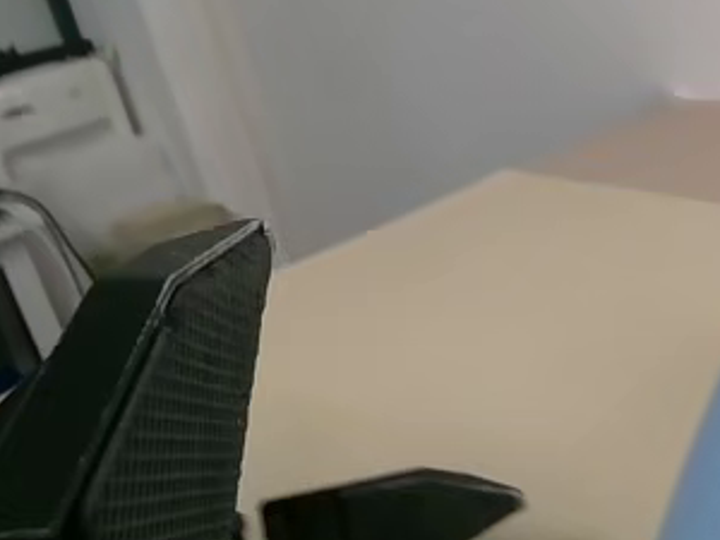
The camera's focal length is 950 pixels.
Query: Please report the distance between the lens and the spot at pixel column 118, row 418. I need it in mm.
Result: 66 mm, roughly.
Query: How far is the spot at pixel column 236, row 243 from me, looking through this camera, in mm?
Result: About 94 mm.
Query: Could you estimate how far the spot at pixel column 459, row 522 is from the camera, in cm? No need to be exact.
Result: Approximately 28 cm.
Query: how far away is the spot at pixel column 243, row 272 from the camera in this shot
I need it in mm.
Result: 96 mm, roughly.
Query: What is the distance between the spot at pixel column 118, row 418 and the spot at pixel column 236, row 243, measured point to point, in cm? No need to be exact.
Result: Just about 3 cm.
